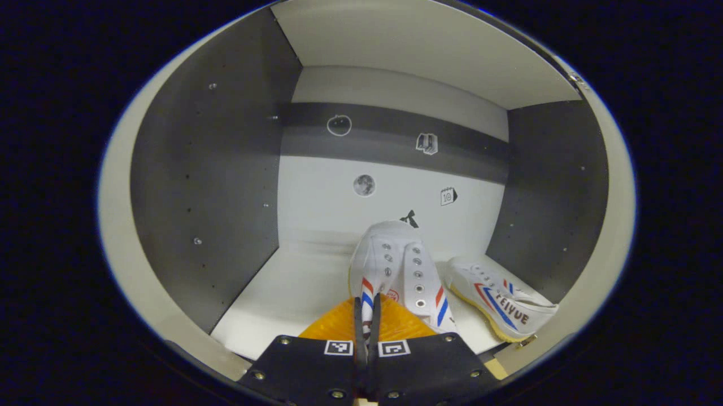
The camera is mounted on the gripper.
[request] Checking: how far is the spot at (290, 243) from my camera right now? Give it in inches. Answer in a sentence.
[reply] The z-distance from the camera to the spot at (290, 243) is 12.3 inches.
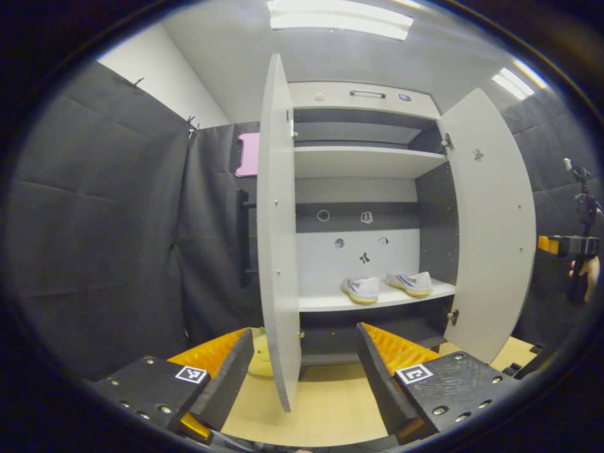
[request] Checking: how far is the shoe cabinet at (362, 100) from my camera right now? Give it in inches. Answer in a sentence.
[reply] The z-distance from the camera to the shoe cabinet at (362, 100) is 19.6 inches.
